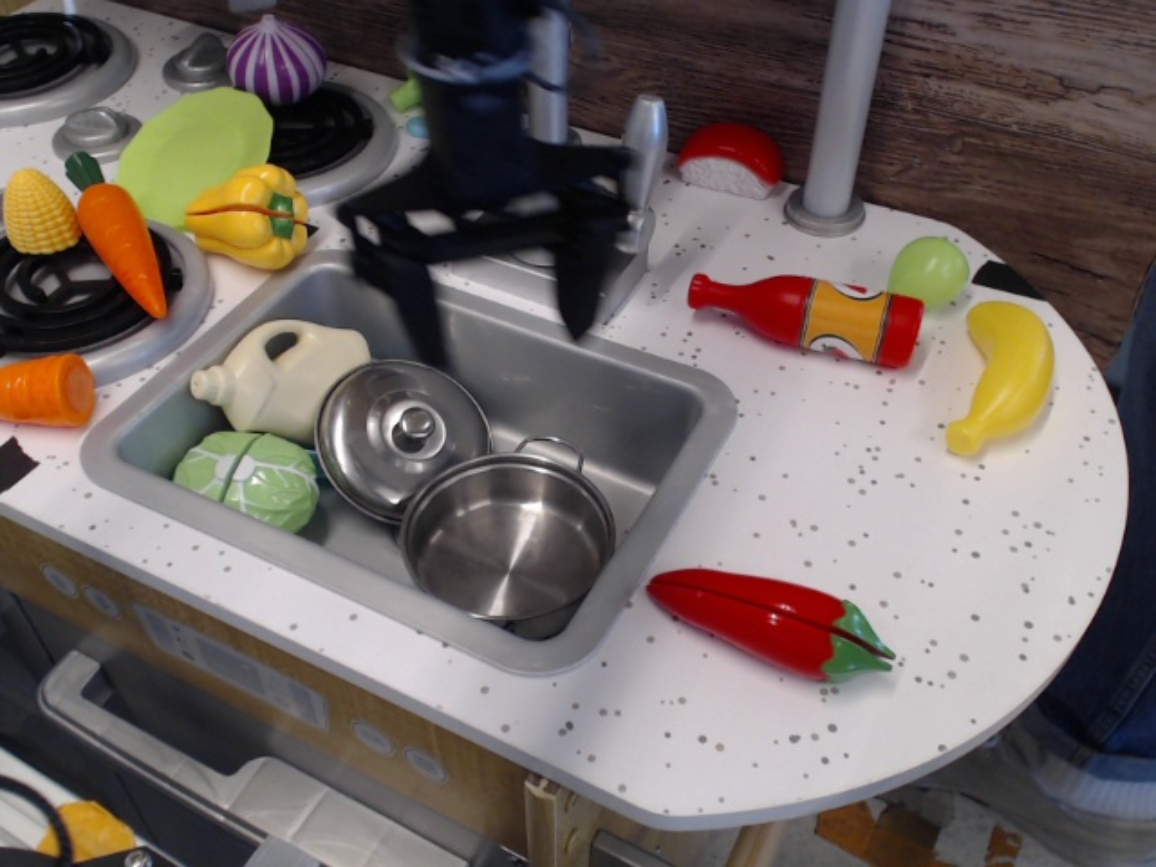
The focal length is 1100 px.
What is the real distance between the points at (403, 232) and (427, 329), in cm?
3.6
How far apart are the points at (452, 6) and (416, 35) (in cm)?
1.7
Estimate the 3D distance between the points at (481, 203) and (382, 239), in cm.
3.6
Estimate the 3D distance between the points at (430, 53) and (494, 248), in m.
0.07
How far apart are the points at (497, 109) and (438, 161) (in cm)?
3.9
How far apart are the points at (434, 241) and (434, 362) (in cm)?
4.6
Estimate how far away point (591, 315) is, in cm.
39.8
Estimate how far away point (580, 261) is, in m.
0.38
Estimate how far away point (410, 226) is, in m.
0.38
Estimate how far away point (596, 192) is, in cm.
37.7
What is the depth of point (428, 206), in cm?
35.6
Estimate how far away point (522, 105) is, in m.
0.34
